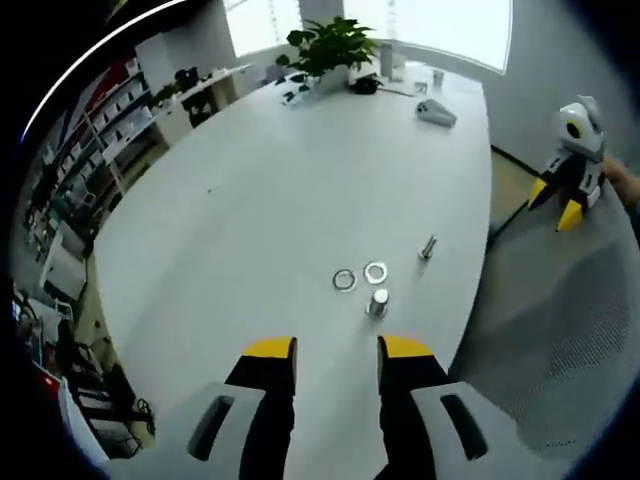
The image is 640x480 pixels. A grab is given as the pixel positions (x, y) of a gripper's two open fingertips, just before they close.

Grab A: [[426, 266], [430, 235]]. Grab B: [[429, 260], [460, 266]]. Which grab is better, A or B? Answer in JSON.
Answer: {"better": "A", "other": "slips"}

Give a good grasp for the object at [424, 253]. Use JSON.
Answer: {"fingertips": [[425, 236], [429, 264]]}

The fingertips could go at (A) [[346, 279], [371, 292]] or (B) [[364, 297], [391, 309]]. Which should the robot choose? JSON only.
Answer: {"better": "B", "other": "finger_hits_object"}

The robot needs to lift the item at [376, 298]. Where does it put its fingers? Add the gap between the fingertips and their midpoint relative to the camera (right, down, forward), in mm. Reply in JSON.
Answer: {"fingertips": [[359, 292], [397, 313]], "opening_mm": 56, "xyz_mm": [57, 74, 252]}

